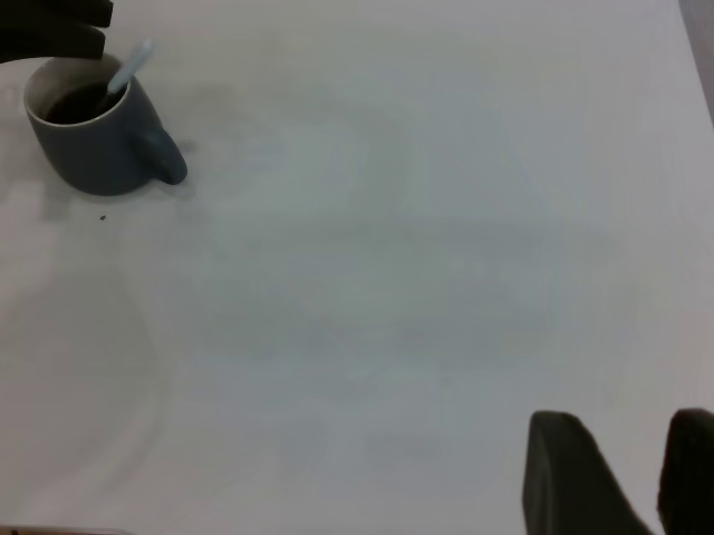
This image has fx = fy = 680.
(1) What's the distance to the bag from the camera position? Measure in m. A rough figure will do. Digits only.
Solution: not in frame
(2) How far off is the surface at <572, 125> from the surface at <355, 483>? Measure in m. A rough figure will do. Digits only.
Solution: 0.37
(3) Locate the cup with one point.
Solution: <94, 155>
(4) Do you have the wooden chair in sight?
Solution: no
